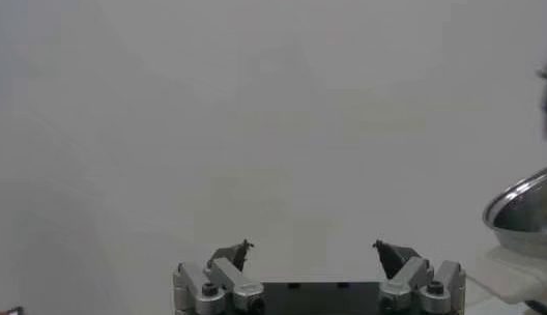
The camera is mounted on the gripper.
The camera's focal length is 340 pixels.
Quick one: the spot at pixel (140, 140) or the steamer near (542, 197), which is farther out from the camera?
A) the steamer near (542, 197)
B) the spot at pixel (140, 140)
B)

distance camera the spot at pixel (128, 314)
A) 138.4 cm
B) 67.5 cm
B)

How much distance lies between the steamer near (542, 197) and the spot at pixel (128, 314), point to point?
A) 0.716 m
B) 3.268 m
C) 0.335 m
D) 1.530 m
A)

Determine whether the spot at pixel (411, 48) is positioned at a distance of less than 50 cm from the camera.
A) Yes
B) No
B)

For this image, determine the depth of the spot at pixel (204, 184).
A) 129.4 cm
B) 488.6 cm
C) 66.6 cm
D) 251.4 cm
C)

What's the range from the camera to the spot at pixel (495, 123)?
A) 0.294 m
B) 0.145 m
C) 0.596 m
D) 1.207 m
C)

